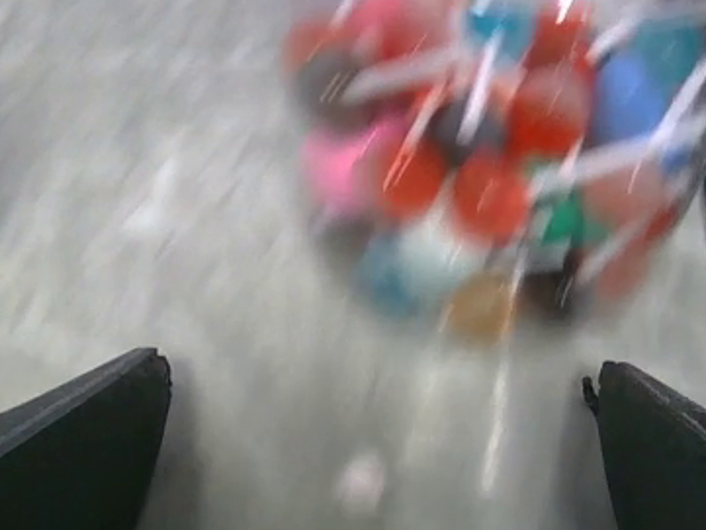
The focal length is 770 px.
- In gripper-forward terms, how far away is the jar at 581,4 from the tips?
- 2.4 cm.
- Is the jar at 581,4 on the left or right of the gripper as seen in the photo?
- Right.
